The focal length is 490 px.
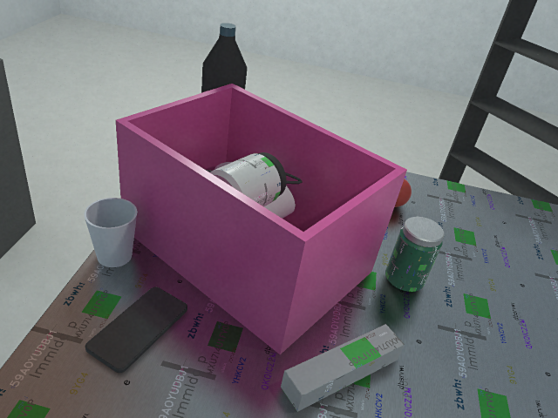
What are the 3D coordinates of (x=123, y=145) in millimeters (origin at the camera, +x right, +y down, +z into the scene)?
(-248, -101, 780)

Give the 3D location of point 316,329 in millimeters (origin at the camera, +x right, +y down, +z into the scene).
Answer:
(58, 188, 770)

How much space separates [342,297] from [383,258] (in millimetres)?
147

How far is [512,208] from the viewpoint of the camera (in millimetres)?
1132

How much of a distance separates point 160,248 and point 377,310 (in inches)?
14.90

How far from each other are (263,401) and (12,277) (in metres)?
1.52

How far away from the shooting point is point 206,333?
2.406 feet

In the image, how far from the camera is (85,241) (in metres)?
2.02

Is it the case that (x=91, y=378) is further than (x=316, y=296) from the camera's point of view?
No

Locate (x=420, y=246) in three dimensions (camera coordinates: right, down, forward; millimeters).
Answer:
(230, 62, 804)

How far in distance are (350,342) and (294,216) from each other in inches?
12.16

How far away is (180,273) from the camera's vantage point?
2.698 feet

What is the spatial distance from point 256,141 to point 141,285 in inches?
13.46

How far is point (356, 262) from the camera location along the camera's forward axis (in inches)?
31.22

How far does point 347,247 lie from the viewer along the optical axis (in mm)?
724

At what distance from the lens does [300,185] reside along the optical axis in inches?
35.77

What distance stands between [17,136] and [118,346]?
1428mm

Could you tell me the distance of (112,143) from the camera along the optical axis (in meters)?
2.66

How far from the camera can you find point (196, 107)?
34.42 inches
